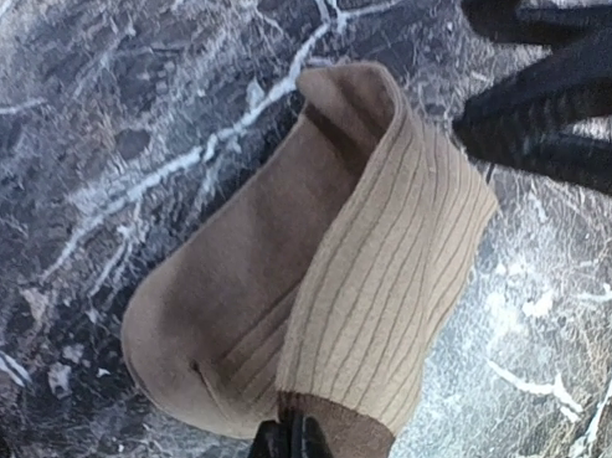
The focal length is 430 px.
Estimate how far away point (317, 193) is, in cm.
17.4
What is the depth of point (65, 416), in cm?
16.0
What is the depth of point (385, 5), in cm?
19.8
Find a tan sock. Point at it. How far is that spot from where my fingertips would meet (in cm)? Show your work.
Where the fingertips would meet: at (289, 432), depth ≈ 9.0 cm
Tan sock: at (363, 217), depth ≈ 12.3 cm
Forward = object depth - fingertip depth = 12.3 - 9.0 = 3.3 cm
Right of the fingertips ≈ 2.2 cm
Down from the fingertips ≈ -5.0 cm
Total distance = √(forward² + right² + down²) = √(3.3² + 2.2² + (-5.0)²) = 6.4 cm
